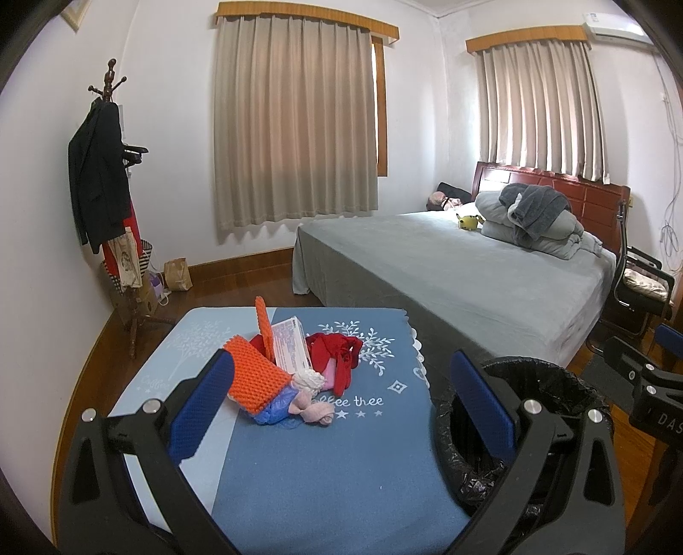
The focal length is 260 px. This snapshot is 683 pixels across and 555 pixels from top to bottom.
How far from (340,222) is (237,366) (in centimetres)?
154.8

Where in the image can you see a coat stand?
(109, 84)

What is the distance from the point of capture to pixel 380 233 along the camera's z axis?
1548 millimetres

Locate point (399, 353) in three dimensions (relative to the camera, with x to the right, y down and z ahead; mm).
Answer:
(109, 146, 497)

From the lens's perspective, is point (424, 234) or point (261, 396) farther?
point (424, 234)

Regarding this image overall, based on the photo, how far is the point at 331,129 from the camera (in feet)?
6.81

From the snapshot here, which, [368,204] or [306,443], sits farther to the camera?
[368,204]

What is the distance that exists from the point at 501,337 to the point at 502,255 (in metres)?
0.78

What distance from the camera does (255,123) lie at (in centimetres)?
176.0

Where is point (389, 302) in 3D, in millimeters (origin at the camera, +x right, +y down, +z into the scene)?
(172, 87, 979)

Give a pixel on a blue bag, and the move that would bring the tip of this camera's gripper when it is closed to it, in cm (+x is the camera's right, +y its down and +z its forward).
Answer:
[273, 410], offset (-10.5, 15.8, 21.3)

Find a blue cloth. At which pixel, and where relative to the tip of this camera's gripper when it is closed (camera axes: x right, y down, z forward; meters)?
[324,461], offset (-0.027, 0.208, 0.159)

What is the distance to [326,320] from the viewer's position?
24.21 inches

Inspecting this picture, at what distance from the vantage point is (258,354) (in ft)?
1.34

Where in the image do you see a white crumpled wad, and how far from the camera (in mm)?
(309,380), 380 mm

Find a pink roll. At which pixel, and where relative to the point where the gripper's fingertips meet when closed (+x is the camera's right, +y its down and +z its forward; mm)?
[313,411], offset (-44, 154, 211)

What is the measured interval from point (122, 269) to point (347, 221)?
149.6 centimetres

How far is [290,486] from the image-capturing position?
24.9 centimetres

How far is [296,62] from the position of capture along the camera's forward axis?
1.68 m

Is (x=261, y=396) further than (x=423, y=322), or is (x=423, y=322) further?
(x=423, y=322)

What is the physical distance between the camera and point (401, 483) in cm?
25.1

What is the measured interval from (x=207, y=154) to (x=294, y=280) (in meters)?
1.27
